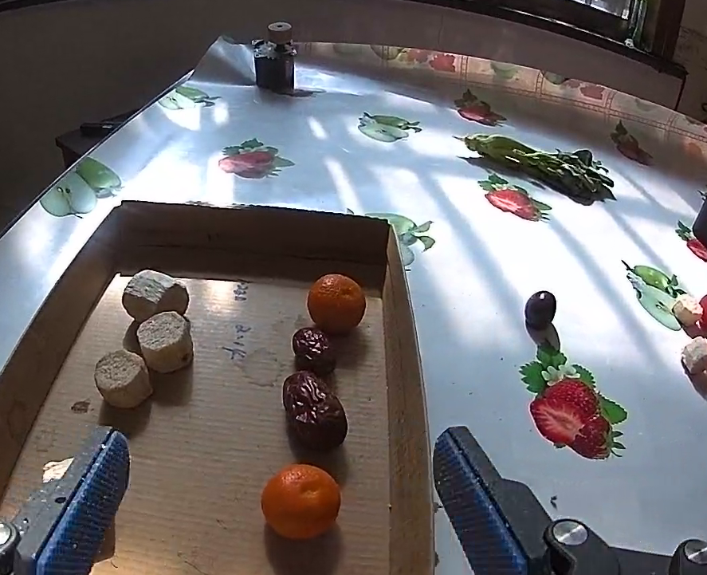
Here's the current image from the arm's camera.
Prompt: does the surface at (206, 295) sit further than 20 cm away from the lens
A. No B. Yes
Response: B

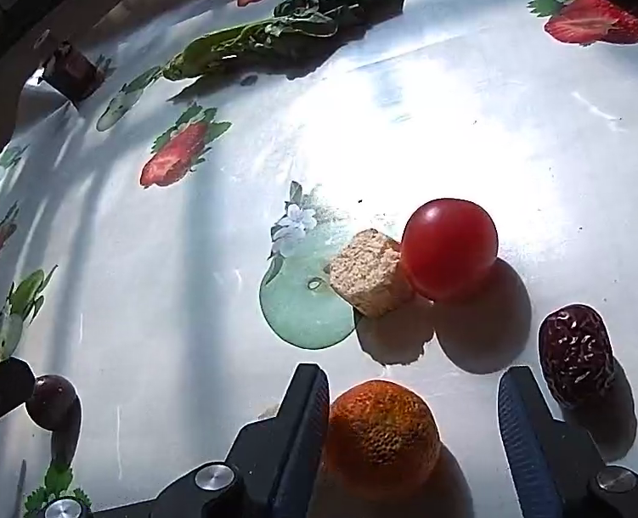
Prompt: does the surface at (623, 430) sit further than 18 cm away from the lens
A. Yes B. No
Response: B

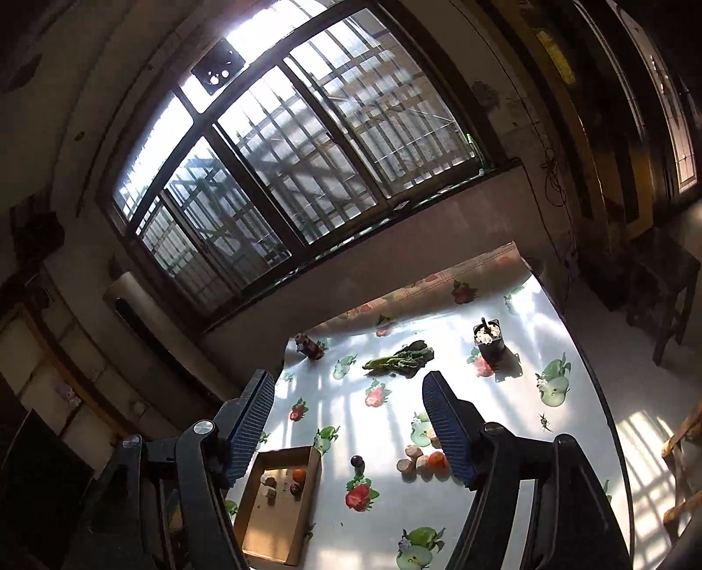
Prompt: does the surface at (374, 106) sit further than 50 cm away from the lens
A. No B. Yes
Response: B

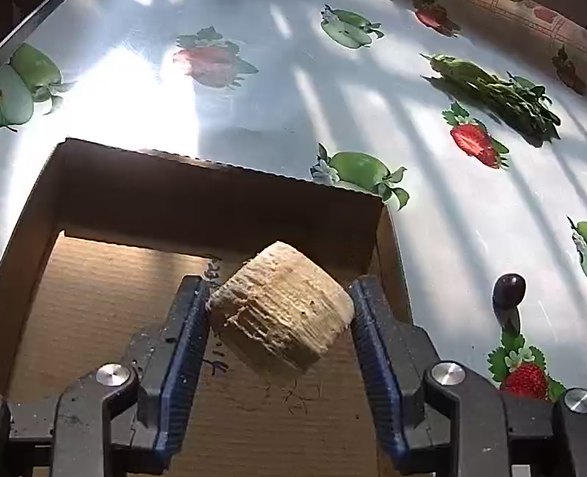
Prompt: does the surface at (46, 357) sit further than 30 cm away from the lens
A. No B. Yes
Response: A

